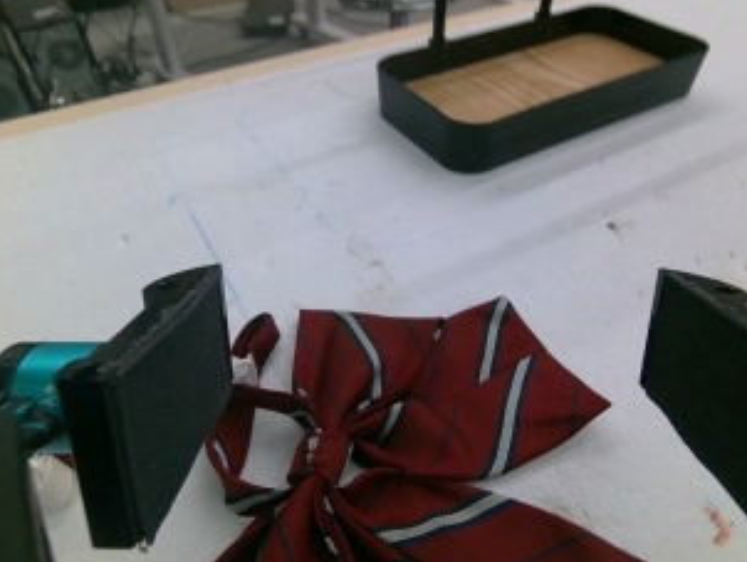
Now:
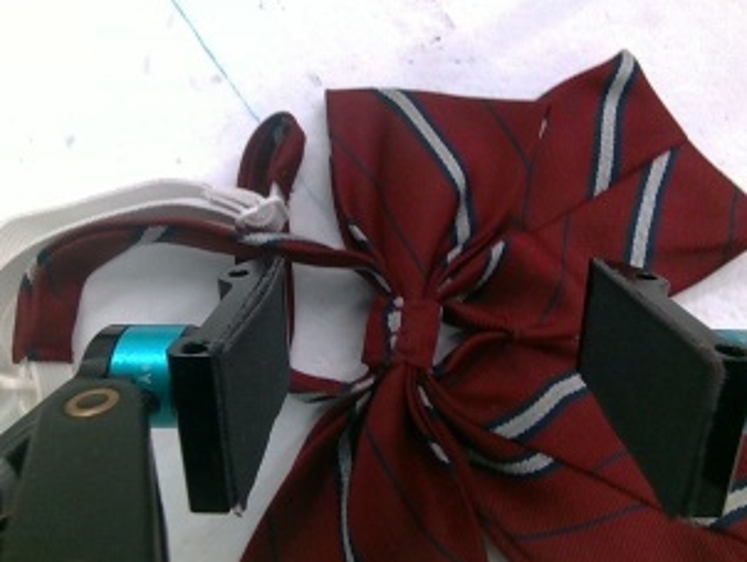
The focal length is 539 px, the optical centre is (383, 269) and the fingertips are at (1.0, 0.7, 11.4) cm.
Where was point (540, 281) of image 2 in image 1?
[431, 437]
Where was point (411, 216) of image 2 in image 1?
[339, 382]
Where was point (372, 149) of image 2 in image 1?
[322, 344]
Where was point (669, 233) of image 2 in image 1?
[531, 409]
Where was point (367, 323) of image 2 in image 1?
[295, 452]
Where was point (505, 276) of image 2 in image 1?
[404, 430]
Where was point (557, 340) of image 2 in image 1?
[442, 481]
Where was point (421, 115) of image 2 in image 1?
[359, 325]
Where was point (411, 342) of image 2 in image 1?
[323, 458]
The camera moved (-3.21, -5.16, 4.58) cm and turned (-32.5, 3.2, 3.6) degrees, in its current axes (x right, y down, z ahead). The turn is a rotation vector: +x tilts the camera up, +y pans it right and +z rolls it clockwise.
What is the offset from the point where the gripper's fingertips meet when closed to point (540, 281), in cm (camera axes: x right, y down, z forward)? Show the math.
Same point in image 1: (431, 437)
Lens distortion: small
Corrected for the turn = (431, 437) rotated by (32.5, -3.2, -3.6) degrees = (400, 120)
Shift in y = 120 - 281 = -161 px
Pixels from centre = 120 - 269 = -149 px
Depth = (focal length * move down - pixels from centre * move ahead) / shift = (539 * (-5.16) - (-149) * 4.58) / (-161) = (-2781.24 - (-682.42)) / (-161) = -2098.82 / (-161) = 13.0 cm
Right of the camera = (x - centre x) * depth / focal length = (540 - 383) * 13.0 / 539 = 3.8 cm
Down from the camera = (y - centre y) * depth / focal length = (281 - 269) * 13.0 / 539 = 0.3 cm
From the fingertips = (right, down, depth) - fingertips = (3.8, 0.3, 13.0) - (1.0, 0.7, 11.4) = (2.8, -0.4, 1.6) cm
Between the fingers? no
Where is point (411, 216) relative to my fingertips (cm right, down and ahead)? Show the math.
Same point in image 1: (339, 382)
Lens distortion: small
Corrected for the turn = (339, 382) rotated by (32.5, -3.2, -3.6) degrees = (302, 69)
Shift in y = 69 - 216 = -147 px
Pixels from centre = 69 - 269 = -200 px
Depth = (focal length * move down - pixels from centre * move ahead) / shift = (539 * (-5.16) - (-200) * 4.58) / (-147) = (-2781.24 - (-916)) / (-147) = -1865.24 / (-147) = 12.7 cm
Right of the camera = (x - centre x) * depth / focal length = (411 - 383) * 12.7 / 539 = 0.7 cm
Down from the camera = (y - centre y) * depth / focal length = (216 - 269) * 12.7 / 539 = -1.2 cm
From the fingertips = (right, down, depth) - fingertips = (0.7, -1.2, 12.7) - (1.0, 0.7, 11.4) = (-0.3, -1.9, 1.3) cm
Between the fingers? no
